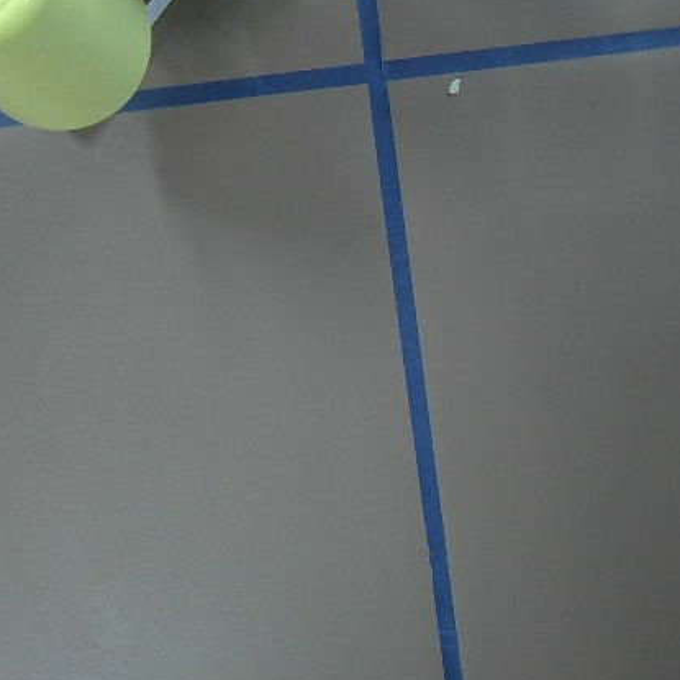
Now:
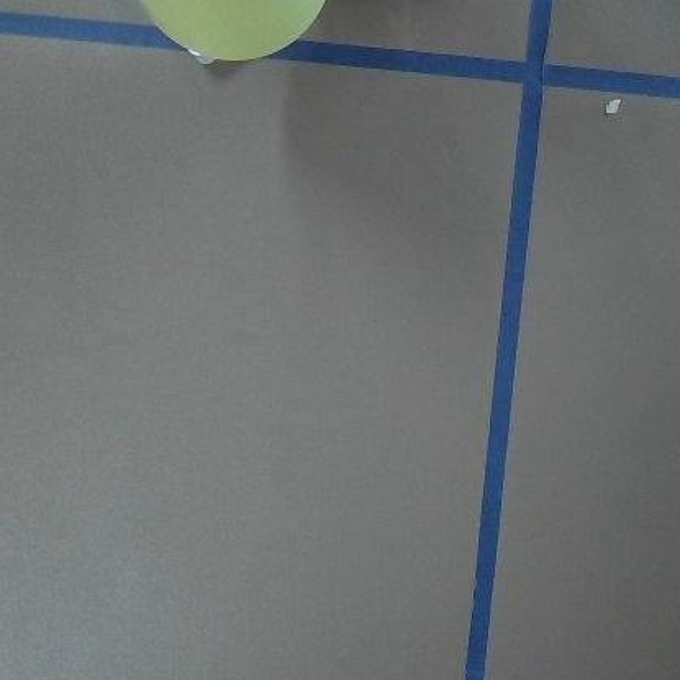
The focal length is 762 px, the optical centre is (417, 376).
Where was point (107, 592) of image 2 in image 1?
[94, 632]
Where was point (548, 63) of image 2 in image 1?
[386, 59]
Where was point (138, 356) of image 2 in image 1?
[72, 411]
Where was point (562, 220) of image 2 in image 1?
[432, 201]
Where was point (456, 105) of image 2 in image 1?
[310, 117]
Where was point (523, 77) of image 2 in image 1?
[366, 78]
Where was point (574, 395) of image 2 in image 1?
[480, 360]
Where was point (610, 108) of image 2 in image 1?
[452, 89]
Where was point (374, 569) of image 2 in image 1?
[334, 558]
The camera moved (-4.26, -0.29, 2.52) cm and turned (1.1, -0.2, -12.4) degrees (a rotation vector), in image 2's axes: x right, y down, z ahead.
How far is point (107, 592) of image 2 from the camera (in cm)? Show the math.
Match in image 1: (94, 632)
Lens distortion: small
Without the rotation = (94, 632) rotated by (-1.1, 0.2, 12.4) degrees = (46, 572)
Parallax in x = 46 - 107 = -61 px
Pixels from centre = 46 - 417 = -371 px
Depth = (focal length × move right - pixels from centre × move ahead) / parallax = (762 × (-4.26) - (-371) × 2.52) / (-61) = (-3246.12 - (-934.92)) / (-61) = -2311.2 / (-61) = 37.9 cm
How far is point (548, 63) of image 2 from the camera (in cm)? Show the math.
Match in image 1: (386, 59)
Lens distortion: small
Without the rotation = (386, 59) rotated by (-1.1, 0.2, 12.4) degrees = (456, 77)
Parallax in x = 456 - 548 = -92 px
Pixels from centre = 456 - 417 = 39 px
Depth = (focal length × move right - pixels from centre × move ahead) / parallax = (762 × (-4.26) - 39 × 2.52) / (-92) = (-3246.12 - 98.28) / (-92) = -3344.4 / (-92) = 36.4 cm
